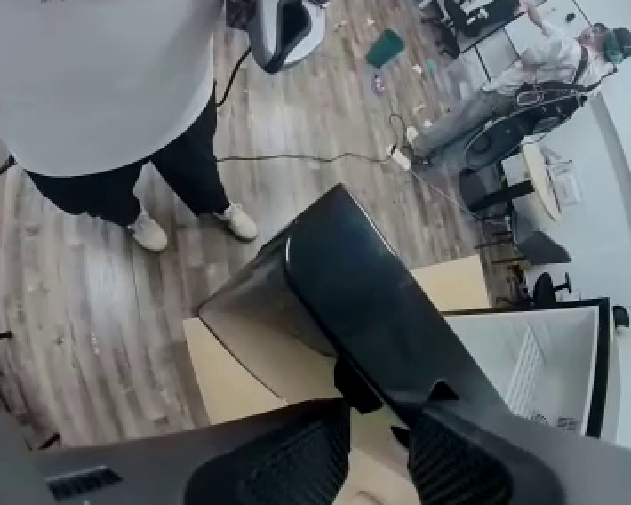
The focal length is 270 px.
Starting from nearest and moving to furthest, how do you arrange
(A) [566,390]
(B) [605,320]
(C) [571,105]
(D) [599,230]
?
1. (B) [605,320]
2. (A) [566,390]
3. (C) [571,105]
4. (D) [599,230]

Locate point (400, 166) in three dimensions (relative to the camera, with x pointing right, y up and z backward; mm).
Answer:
(628, 667, -1931)

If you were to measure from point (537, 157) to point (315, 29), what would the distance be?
7.892ft

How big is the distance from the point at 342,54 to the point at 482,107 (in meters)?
1.18

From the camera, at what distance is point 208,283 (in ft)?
3.95

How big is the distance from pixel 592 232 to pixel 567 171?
2.815 feet

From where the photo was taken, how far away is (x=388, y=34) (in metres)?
1.81

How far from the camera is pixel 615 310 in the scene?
4.899 feet

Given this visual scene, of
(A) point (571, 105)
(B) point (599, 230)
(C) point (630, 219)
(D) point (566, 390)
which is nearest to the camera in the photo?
(D) point (566, 390)

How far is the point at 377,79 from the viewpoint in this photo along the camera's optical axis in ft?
6.53

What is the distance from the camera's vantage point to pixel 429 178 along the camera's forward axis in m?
2.07

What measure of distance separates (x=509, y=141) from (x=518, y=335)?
1.63 m

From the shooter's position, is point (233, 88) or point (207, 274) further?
point (233, 88)

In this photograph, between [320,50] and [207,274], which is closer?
[207,274]

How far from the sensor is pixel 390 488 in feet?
1.82

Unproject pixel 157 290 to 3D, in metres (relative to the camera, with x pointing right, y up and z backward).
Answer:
(-0.674, -0.153, -1.106)

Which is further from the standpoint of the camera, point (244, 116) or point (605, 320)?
point (244, 116)

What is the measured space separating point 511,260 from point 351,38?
2.62 metres

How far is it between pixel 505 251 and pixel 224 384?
117.69 inches

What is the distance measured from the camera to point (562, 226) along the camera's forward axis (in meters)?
2.11

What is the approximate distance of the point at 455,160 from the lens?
7.673ft

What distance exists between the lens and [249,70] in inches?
59.15

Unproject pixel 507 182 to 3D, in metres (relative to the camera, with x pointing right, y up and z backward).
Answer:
(2.305, 0.910, -2.717)
